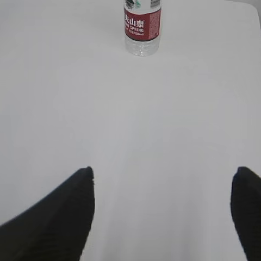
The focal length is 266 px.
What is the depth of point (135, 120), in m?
0.399
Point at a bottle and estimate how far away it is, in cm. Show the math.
Position in the image: (142, 27)
Edge pixels: (124, 28), (160, 28)
Span in pixels = 160 − 124 = 36 px
Physical span ≈ 6.2 cm
Distance from the camera = focal length × physical span ÷ span in pixels = 266 × 6.2 ÷ 36 = 45.8 cm
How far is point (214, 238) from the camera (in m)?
0.304
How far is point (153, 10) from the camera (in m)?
0.422
